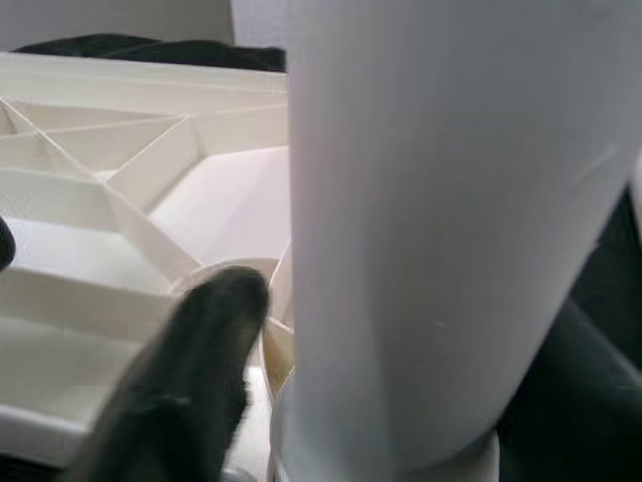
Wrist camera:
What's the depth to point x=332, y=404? 63 millimeters
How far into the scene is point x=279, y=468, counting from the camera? 72 millimeters
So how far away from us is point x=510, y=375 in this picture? 57 millimeters
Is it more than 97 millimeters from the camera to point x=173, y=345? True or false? false
